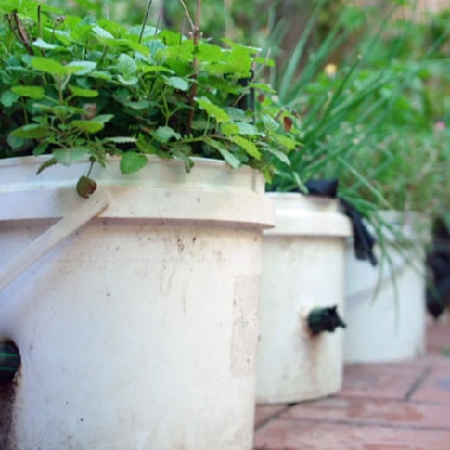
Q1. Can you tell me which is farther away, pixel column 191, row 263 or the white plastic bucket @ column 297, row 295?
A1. the white plastic bucket @ column 297, row 295

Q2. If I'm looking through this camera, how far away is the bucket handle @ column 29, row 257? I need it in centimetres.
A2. 98.9 cm

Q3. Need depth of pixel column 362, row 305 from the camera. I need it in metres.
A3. 1.577 m

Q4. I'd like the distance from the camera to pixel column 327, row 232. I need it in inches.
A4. 52.2 in

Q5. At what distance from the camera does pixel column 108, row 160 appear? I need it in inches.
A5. 38.8 in

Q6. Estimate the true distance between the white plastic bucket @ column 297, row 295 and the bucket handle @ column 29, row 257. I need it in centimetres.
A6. 42.1 cm

